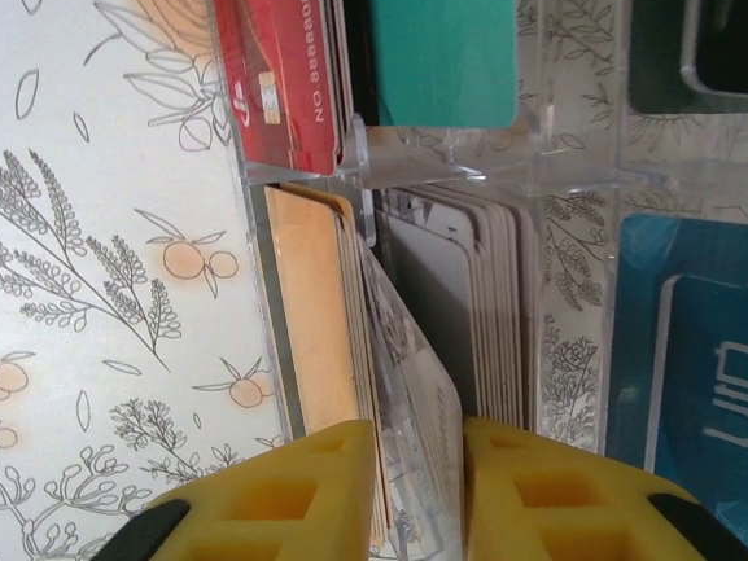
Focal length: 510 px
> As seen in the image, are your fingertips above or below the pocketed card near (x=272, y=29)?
Below
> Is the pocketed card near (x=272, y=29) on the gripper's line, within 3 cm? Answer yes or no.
No
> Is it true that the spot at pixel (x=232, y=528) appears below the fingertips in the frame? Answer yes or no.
Yes
